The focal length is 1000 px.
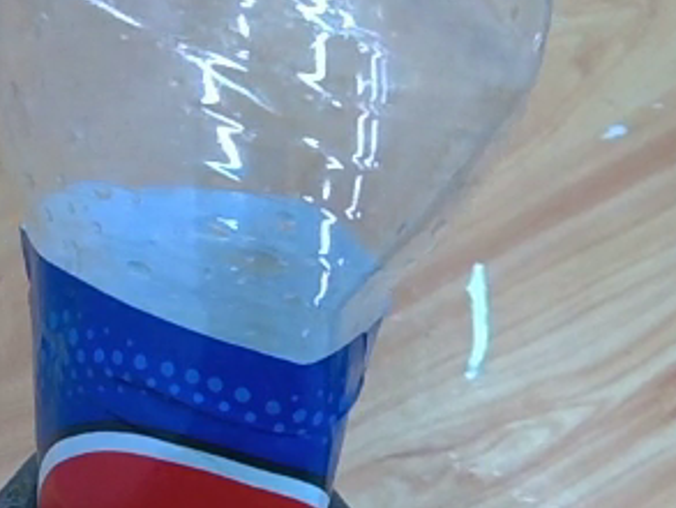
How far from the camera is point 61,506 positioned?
0.326 ft

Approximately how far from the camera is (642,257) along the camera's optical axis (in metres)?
0.310

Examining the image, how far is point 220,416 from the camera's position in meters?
0.098

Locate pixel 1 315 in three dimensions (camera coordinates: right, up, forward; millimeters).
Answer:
(-95, -17, 271)

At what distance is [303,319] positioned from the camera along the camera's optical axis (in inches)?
4.03

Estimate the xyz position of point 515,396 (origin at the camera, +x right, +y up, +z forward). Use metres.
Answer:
(0.049, -0.041, 0.294)

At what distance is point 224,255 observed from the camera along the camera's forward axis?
0.102 metres

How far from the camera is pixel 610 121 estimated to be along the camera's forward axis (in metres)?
0.316

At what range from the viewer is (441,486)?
0.935 ft

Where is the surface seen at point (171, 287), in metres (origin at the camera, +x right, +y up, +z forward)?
(-0.017, -0.003, 0.099)

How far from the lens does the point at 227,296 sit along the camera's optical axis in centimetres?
10.0

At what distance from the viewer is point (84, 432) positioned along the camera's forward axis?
0.098 metres
